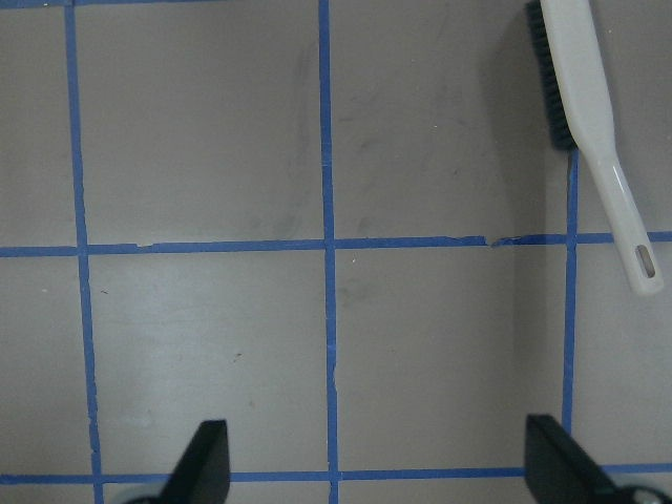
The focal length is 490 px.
- What's the along-axis gap between the gripper tips and the brush handle seen at column 631, row 238 in centimeters? Format: JSON
- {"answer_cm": 24.2}
- Is the brush handle seen at column 631, row 238 to your left, gripper-wise? Format: JSON
- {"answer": false}
